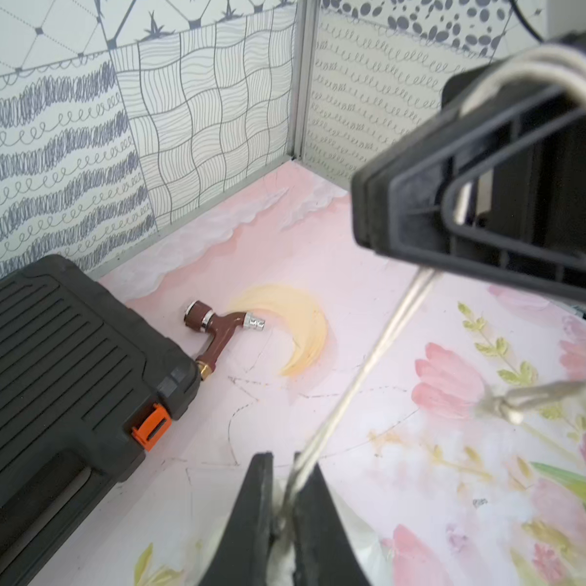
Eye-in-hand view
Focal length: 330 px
how far left-right is the orange latch relative to the hand
Give it in centimetres.
Left by 13.8 centimetres.
What distance lies between the black case near (x=59, y=367) and the tips of the gripper, in centimetres?
Approx. 34.5 centimetres.
Identify whether the brown tap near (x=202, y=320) is left or right of the gripper in the image.
Left.
Along the gripper's axis, how far is the brown tap ahead of the jaws, in centimetres?
Approx. 32.0 centimetres.
Estimate the camera's range to the orange latch. Give it in centimetres.
Approx. 33.6 centimetres.
